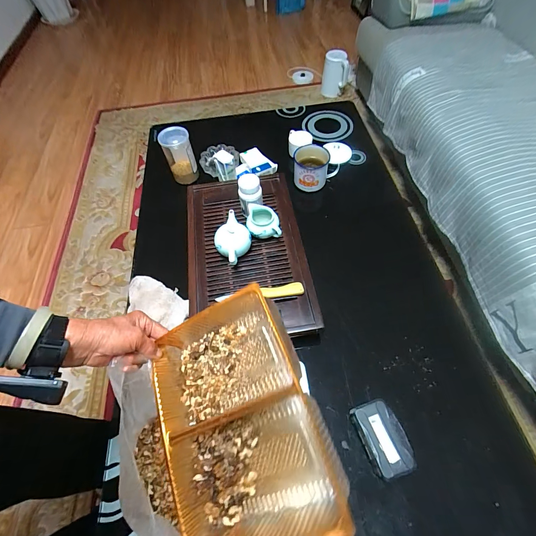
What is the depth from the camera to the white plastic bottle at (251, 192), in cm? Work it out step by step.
Opposite edges: (239, 177), (247, 216)
True span parallel to the image plane ≈ 10.5 cm
Apparent span = √((247 - 239)² + (216 - 177)²) = 40 px
Focal length ≈ 290 px
Depth = focal length × true span / apparent span = 290 × 10.5 / 40 = 76.1 cm
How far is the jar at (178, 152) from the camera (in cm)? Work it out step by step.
Opposite edges: (168, 127), (193, 182)
True span parallel to the image plane ≈ 19.1 cm
Apparent span = √((193 - 168)² + (182 - 127)²) = 60 px
Depth = focal length × true span / apparent span = 290 × 19.1 / 60 = 92.3 cm
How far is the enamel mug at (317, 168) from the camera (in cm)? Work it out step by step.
Opposite edges: (313, 144), (313, 192)
True span parallel to the image plane ≈ 14.9 cm
Apparent span = 192 - 144 = 48 px
Depth = focal length × true span / apparent span = 290 × 14.9 / 48 = 90.0 cm
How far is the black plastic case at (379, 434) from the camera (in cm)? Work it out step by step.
Opposite edges: (368, 402), (400, 476)
True span parallel to the image plane ≈ 15.1 cm
Apparent span = √((400 - 368)² + (476 - 402)²) = 81 px
Depth = focal length × true span / apparent span = 290 × 15.1 / 81 = 54.1 cm
